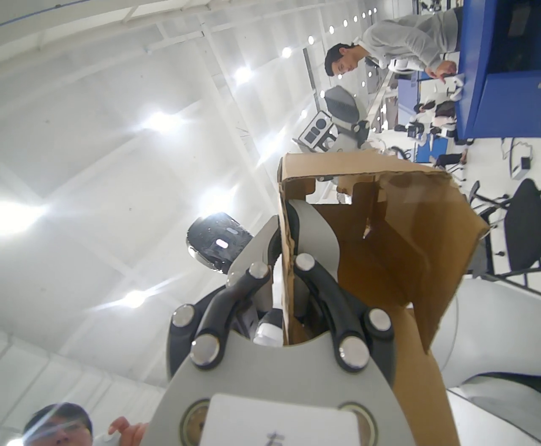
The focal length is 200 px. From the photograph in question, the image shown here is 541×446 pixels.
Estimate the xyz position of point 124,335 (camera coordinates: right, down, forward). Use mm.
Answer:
(-2936, 2366, 3574)

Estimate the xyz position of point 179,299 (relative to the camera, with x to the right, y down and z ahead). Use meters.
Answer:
(-2.019, 1.801, 4.033)

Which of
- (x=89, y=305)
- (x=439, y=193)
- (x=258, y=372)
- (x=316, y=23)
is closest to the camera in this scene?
(x=258, y=372)

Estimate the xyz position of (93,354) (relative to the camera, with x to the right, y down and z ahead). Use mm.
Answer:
(-3400, 2620, 3305)

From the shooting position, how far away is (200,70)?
143.34 inches

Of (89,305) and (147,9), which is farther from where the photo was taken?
(89,305)

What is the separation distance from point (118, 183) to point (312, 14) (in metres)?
6.334

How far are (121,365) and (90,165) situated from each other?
3.797 m

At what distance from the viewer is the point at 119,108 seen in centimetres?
299.6

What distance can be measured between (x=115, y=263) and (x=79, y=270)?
53.3cm

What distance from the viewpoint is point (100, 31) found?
2.474m

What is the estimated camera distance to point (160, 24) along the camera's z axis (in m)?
3.057

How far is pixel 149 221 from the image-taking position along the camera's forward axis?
3.526m

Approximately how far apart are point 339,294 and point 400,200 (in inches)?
4.08

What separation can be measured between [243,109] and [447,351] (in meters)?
4.794

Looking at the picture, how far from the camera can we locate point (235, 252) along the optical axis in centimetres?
56.1

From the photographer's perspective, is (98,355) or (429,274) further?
(98,355)

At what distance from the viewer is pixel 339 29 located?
5795 millimetres

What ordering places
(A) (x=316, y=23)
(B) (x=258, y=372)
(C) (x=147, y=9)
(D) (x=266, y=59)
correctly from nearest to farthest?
1. (B) (x=258, y=372)
2. (C) (x=147, y=9)
3. (D) (x=266, y=59)
4. (A) (x=316, y=23)

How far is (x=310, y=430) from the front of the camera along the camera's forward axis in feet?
0.136

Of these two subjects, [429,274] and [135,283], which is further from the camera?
[135,283]

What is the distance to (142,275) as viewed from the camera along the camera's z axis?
359.3 centimetres

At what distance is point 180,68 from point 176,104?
63.7 centimetres
